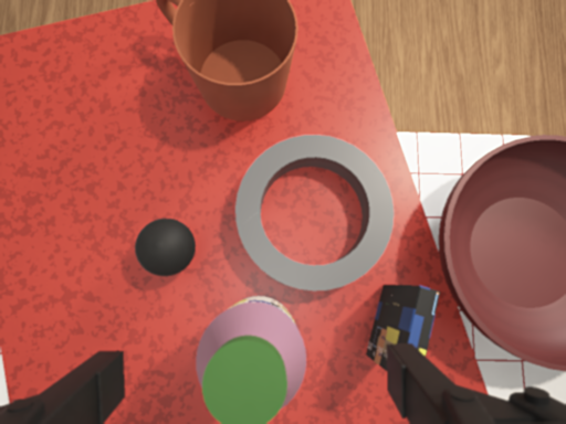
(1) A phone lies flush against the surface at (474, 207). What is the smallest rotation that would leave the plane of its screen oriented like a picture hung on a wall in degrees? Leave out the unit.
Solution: 65
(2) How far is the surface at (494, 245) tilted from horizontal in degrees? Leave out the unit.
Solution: 0
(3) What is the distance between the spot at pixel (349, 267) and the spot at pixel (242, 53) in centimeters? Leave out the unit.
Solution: 18.8
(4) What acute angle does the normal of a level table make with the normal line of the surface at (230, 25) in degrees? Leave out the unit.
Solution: 86
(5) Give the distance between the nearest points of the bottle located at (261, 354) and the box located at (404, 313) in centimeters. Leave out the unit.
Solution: 5.2
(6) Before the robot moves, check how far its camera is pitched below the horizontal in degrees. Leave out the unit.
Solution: 80
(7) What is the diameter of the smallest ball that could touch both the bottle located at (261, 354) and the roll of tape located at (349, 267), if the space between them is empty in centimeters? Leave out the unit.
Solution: 1.2
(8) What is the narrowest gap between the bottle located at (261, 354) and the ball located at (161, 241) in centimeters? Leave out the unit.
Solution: 4.1
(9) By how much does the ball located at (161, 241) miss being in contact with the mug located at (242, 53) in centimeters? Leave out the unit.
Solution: 8.7
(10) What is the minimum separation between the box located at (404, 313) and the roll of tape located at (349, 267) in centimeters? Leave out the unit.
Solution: 1.8
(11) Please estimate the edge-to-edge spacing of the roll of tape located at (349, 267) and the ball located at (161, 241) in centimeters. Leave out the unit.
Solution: 3.0
